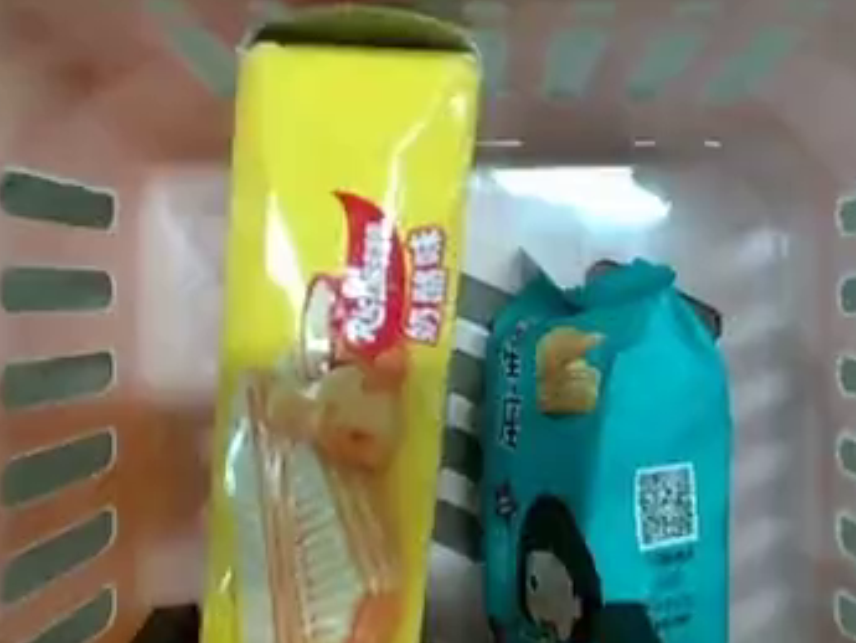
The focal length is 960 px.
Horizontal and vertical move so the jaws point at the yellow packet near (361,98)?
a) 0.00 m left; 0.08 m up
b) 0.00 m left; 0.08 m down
a
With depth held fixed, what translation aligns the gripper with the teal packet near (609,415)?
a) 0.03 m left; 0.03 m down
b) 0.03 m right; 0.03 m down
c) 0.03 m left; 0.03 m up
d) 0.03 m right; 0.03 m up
d
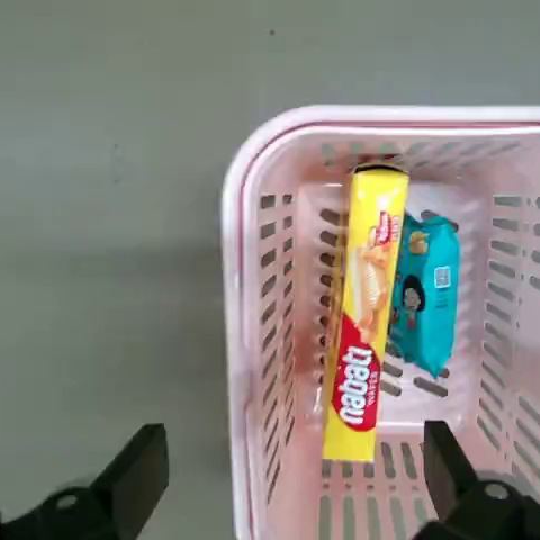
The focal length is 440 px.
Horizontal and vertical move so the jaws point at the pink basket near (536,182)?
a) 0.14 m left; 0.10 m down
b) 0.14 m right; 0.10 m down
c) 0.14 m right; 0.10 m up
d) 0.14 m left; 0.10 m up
c
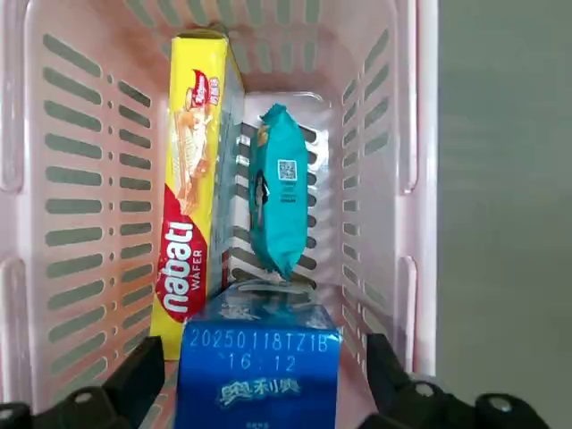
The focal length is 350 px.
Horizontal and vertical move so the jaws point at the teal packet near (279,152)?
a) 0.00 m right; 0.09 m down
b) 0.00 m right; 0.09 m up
b
